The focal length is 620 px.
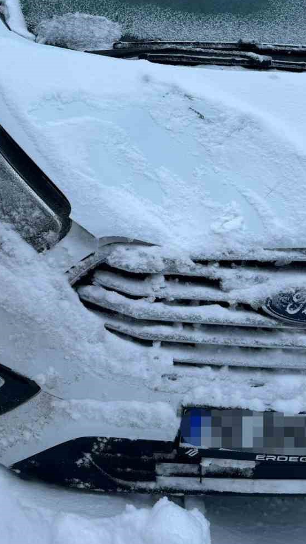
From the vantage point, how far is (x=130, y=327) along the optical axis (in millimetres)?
1442

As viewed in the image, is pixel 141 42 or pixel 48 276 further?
pixel 141 42

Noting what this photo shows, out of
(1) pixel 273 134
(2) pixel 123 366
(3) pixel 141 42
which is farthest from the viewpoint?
(3) pixel 141 42

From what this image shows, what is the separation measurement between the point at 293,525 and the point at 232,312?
73 centimetres

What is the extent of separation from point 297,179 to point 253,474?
74 centimetres

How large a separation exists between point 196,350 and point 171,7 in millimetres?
1393

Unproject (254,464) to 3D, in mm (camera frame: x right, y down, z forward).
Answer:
(239, 453, 1544)

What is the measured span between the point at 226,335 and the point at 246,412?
0.58ft

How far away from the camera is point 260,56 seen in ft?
6.86

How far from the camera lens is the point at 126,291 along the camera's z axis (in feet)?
4.72

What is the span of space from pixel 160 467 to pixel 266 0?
1.75 metres

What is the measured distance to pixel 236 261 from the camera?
4.83ft

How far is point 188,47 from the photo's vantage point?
82.0 inches

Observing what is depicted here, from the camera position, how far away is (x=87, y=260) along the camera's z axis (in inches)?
57.1

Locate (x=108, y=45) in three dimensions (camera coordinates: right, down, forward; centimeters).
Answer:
(-15, -77, 205)

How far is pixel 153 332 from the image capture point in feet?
4.71

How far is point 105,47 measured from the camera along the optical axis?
2.04 metres

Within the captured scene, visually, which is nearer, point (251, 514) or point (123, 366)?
point (123, 366)

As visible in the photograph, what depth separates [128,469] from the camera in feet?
5.02

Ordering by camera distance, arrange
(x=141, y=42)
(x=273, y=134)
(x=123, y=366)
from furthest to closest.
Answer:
(x=141, y=42)
(x=273, y=134)
(x=123, y=366)

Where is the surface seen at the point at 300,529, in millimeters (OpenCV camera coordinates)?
(402, 701, 1801)

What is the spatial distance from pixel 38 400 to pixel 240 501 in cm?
70

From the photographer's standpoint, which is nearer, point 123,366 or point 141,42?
point 123,366
